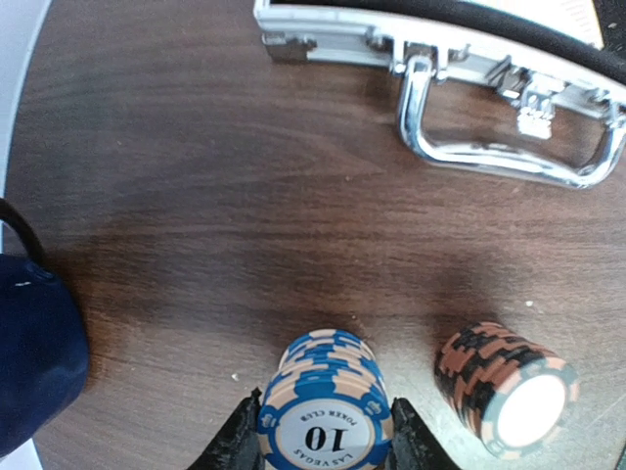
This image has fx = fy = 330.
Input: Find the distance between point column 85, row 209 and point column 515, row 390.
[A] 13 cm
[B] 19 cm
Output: [B]
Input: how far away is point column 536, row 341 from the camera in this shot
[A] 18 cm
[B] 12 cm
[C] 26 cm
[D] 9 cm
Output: [B]
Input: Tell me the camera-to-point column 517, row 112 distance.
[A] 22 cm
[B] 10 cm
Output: [B]
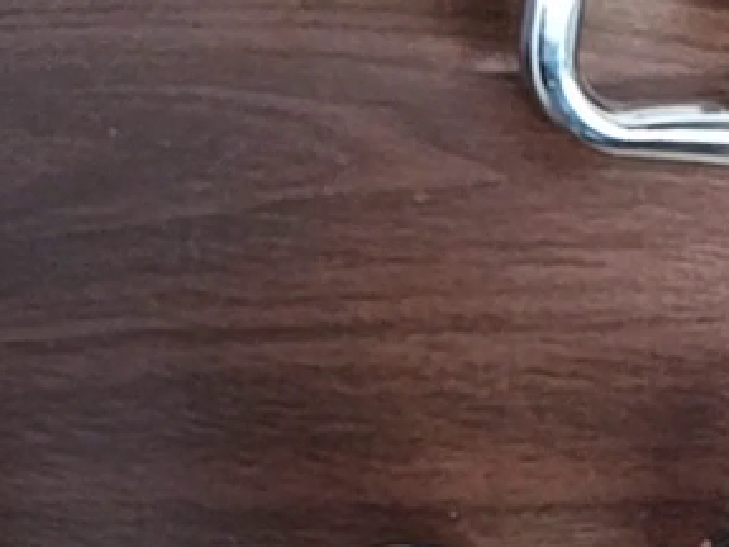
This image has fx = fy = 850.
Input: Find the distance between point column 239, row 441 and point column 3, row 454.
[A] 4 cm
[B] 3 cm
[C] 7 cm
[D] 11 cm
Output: [A]
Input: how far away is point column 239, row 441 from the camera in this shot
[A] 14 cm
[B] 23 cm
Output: [A]
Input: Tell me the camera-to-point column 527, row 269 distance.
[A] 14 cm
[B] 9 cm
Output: [A]
